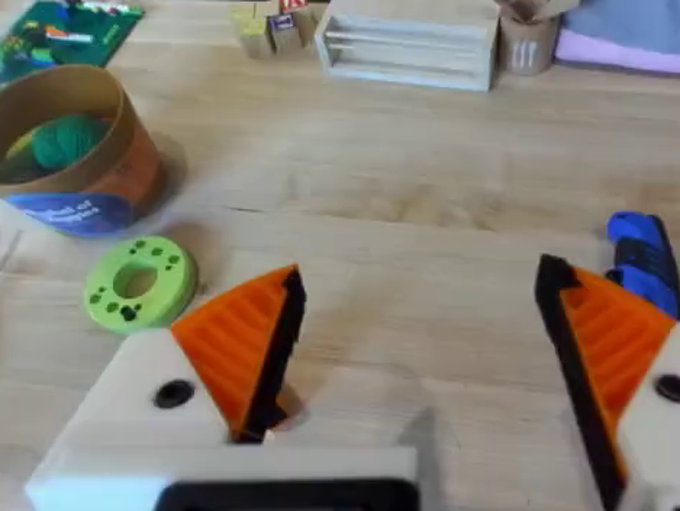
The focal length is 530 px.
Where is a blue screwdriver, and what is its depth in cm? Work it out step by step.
Position in the image: (645, 260)
Edges: (614, 265), (676, 265)
Size in pixels = 676 - 614 = 62 px
Physical size ~ 4.5 cm
Distance from the camera = focal length * physical size / size in pixels = 530 * 4.5 / 62 = 38.5 cm
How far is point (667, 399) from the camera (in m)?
0.114
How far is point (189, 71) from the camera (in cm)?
61.8
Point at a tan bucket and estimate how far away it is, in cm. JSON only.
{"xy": [63, 148], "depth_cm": 42.6}
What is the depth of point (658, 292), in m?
0.391
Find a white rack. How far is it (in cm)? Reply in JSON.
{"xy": [411, 47], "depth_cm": 55.7}
